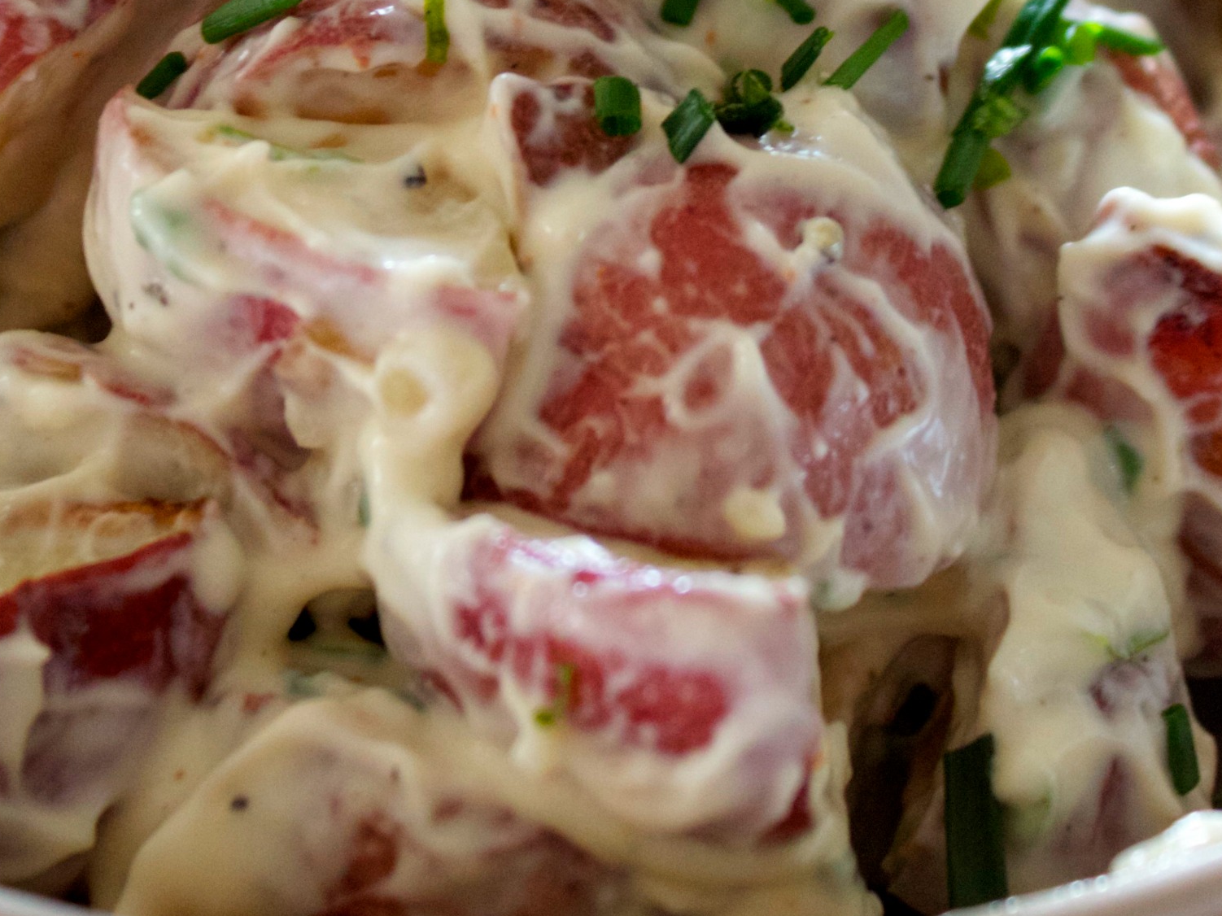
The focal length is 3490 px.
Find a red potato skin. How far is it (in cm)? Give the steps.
Pixel: (734, 422)
Edges: (508, 395), (993, 385)
Size in pixels = sqrt((993 - 508)^2 + (395 - 385)^2) = 485 px
Real size ≈ 3.4 cm
Distance = focal length * real size / size in pixels = 3490 * 3.4 / 485 = 24.5 cm
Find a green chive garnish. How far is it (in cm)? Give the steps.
Pixel: (971, 825)
Edges: (969, 743), (977, 903)
Size in pixels = sqrt((977 - 969)^2 + (903 - 743)^2) = 160 px
Real size ≈ 1.1 cm
Distance = focal length * real size / size in pixels = 3490 * 1.1 / 160 = 24.0 cm
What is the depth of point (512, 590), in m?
0.233
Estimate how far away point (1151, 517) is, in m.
0.263
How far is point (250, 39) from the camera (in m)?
0.258
